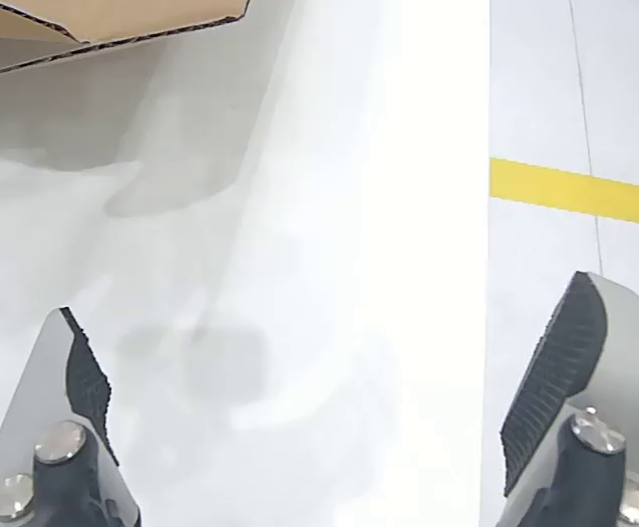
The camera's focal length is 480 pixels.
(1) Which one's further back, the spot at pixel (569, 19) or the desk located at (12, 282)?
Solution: The spot at pixel (569, 19)
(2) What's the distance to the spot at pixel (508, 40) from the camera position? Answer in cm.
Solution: Around 106.5 cm
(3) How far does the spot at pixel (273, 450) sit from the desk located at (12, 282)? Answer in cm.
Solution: Around 14.9 cm
